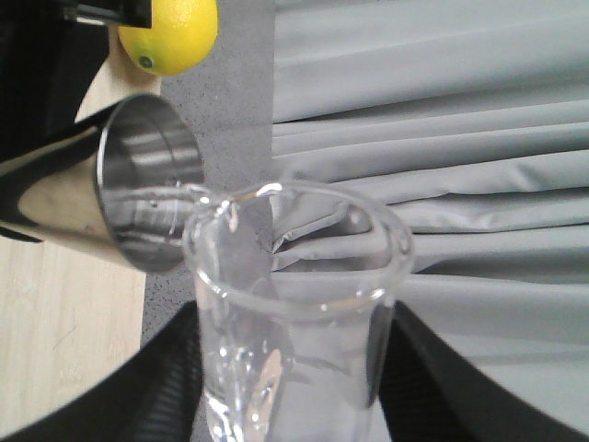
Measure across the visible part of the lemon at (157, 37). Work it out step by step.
Real span ≈ 6.4 cm
Endpoints: (120, 37), (215, 37)
Span in pixels = 215 − 120 = 95 px
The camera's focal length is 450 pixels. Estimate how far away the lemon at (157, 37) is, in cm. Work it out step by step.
Depth = focal length × real span ÷ span in pixels = 450 × 6.4 ÷ 95 = 30.3 cm
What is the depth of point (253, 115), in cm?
62.2
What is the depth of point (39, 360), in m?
0.243
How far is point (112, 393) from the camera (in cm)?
7.3
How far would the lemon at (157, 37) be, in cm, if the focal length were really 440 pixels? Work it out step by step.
Depth = focal length × real span ÷ span in pixels = 440 × 6.4 ÷ 95 = 29.6 cm
